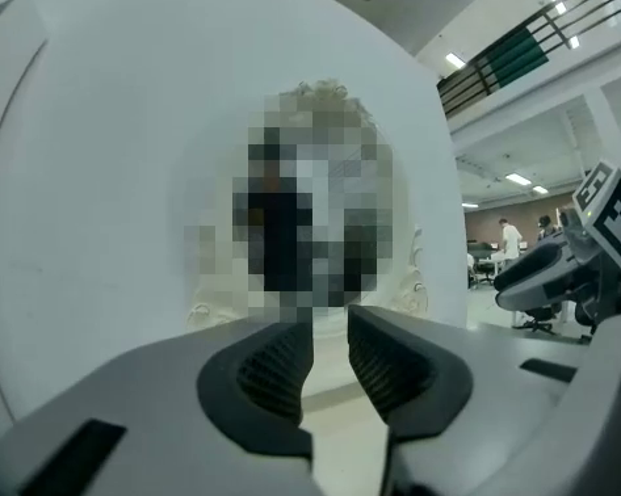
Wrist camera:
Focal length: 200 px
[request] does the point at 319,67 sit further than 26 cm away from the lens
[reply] Yes
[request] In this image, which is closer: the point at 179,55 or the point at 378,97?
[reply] point at 179,55
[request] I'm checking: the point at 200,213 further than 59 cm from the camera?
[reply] No
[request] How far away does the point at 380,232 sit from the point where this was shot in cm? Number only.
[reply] 58.4
